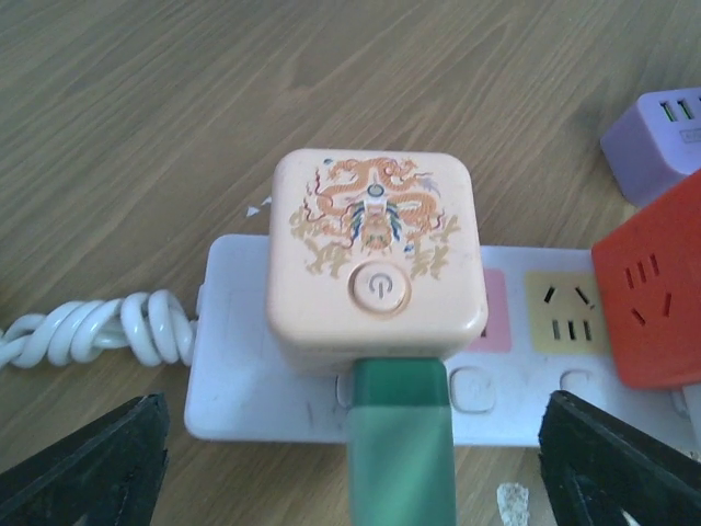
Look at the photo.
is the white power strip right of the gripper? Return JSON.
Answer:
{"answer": false}
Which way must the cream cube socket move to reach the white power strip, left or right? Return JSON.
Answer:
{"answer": "left"}
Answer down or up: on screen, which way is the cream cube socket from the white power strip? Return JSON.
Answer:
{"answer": "up"}
